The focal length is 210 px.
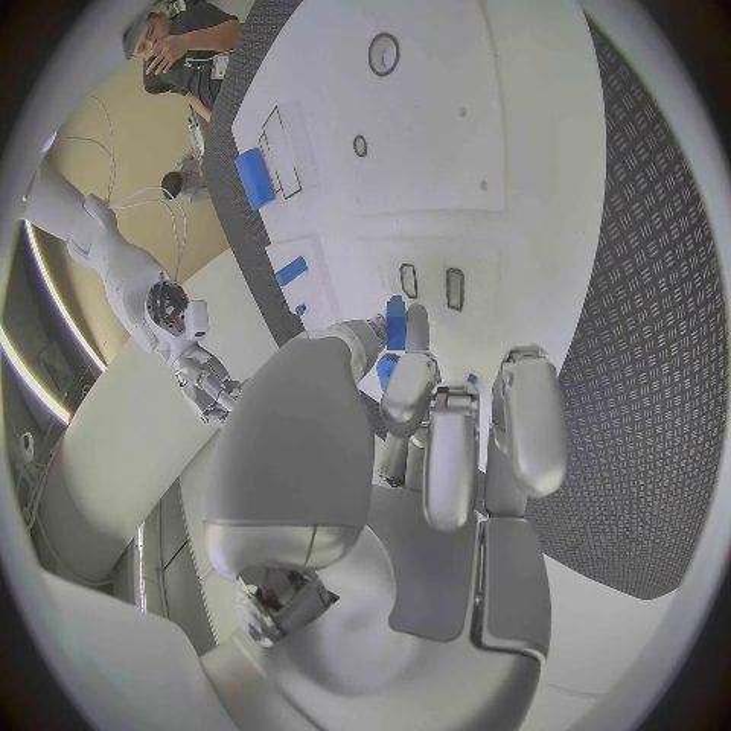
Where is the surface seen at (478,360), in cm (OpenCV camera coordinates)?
(8.1, -0.4, 14.1)

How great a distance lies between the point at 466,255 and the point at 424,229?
1.21 inches

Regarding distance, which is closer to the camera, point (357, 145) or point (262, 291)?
point (357, 145)

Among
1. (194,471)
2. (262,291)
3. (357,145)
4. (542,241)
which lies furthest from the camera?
(194,471)

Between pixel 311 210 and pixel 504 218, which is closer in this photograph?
pixel 504 218

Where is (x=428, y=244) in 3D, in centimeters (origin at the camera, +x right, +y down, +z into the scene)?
(3.8, -6.3, 12.2)

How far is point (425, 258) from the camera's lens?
129 millimetres

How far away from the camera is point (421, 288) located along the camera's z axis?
0.144 m

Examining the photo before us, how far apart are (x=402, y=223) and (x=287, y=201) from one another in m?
0.160

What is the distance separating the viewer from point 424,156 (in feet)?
0.296

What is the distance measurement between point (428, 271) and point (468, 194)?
0.167 feet

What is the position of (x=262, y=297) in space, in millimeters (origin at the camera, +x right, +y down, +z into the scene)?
(-244, -128, 432)

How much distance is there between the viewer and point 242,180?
0.184 m

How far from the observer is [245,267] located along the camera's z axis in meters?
0.422

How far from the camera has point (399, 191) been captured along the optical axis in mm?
113

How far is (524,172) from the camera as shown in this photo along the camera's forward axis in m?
0.063

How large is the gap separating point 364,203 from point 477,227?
0.084m

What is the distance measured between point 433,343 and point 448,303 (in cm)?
3.7

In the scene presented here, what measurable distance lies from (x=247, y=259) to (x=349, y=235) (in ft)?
1.154

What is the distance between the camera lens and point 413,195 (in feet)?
0.356

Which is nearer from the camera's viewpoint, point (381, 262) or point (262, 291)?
point (381, 262)

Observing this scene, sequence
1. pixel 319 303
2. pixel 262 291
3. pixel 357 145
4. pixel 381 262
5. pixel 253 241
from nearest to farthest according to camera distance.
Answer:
pixel 357 145 → pixel 381 262 → pixel 319 303 → pixel 253 241 → pixel 262 291

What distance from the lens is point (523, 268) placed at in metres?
0.088
